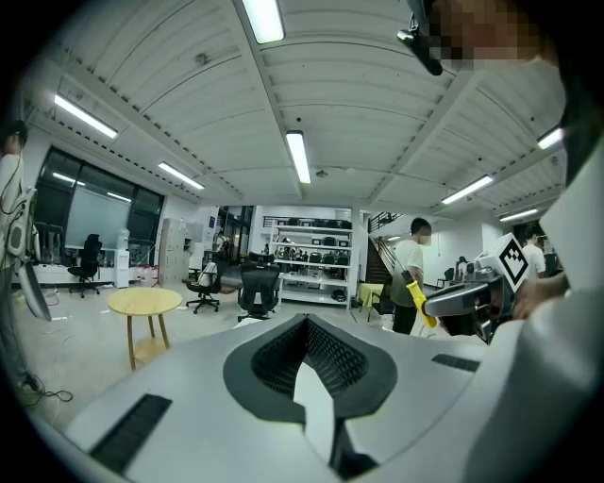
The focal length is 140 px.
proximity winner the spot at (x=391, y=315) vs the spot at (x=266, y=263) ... The spot at (x=266, y=263)
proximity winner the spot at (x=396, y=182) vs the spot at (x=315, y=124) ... The spot at (x=315, y=124)
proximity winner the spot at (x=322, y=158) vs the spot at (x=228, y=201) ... The spot at (x=322, y=158)
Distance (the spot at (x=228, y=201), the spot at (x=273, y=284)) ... 3.6 m
